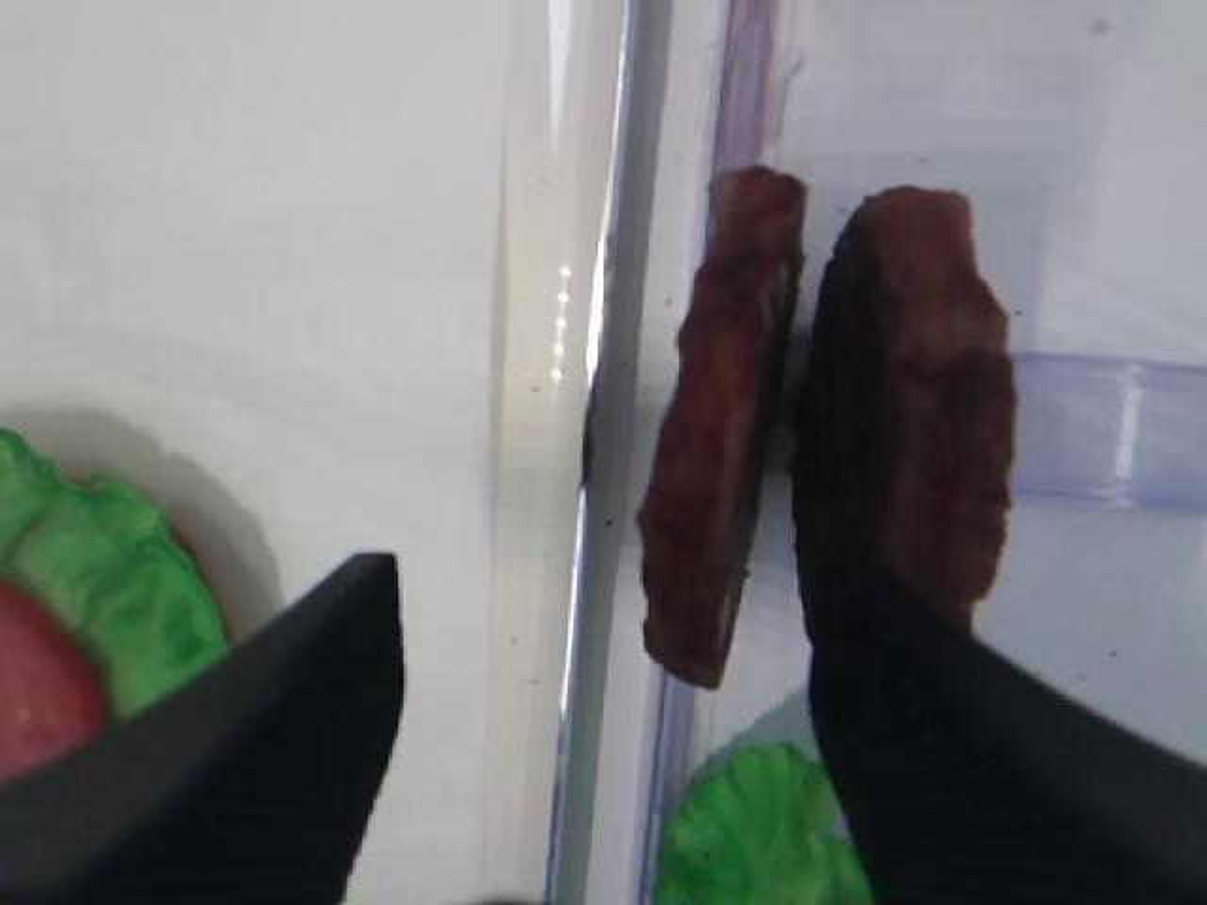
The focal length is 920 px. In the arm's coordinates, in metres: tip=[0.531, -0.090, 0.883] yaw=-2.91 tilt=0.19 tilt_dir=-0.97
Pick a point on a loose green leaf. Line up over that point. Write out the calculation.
Loose green leaf: pixel (755, 830)
Spot straight below the gripper: (633, 446)
Error right in the picture ≈ 0.030 m
Error up in the picture ≈ -0.086 m
Picture right, in the arm's axes = (cos(yaw), sin(yaw)) = (cos(-2.91), sin(-2.91)) = (-0.973, -0.230)
Picture up, in the arm's axes = (-sin(yaw), cos(yaw)) = (0.230, -0.973)
Move = error right × picture right + error up × picture up = 0.030 × (-0.973, -0.230) + (-0.086) × (0.230, -0.973) = (-0.049, 0.077) m
Target = tip + move = (0.531, -0.090) + (-0.049, 0.077) = (0.482, -0.013) m
Distance to move = √((-0.049)² + 0.077²) = 0.091 m
Already lined up (within 0.02 m)? 0.091 ≥ 0.02, so no
